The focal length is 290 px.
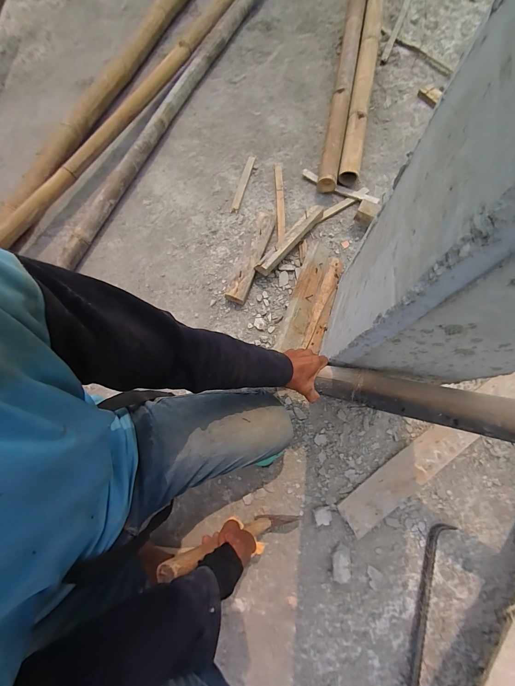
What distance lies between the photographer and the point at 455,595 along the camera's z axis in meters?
0.664

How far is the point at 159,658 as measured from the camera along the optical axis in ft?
1.084

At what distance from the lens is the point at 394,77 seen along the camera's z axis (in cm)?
111.4

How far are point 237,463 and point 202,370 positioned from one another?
24.8 centimetres

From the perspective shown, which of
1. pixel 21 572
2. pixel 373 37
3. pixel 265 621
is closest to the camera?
pixel 21 572

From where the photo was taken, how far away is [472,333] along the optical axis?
0.325 m

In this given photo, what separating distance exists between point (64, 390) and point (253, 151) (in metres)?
1.052

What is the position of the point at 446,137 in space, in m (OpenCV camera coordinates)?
(0.194, -0.211, 0.299)

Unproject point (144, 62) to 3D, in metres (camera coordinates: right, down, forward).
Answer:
(-0.414, -1.026, 1.065)

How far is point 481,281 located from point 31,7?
1922 millimetres

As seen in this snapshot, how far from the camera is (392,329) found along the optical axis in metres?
0.375

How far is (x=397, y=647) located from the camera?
644 millimetres

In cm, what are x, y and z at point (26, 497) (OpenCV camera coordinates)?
(-16.0, 10.7, 20.2)

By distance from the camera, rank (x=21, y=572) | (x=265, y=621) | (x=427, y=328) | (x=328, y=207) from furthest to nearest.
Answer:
(x=328, y=207)
(x=265, y=621)
(x=427, y=328)
(x=21, y=572)

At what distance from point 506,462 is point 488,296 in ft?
2.416

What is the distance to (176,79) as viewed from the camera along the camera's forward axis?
102.3 cm

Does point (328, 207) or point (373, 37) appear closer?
point (328, 207)

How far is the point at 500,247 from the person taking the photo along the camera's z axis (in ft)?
0.691

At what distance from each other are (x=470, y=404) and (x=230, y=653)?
2.408 feet

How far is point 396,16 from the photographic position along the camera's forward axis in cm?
123.0

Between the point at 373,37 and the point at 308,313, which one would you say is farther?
the point at 373,37

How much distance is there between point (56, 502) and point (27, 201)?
103.2 centimetres
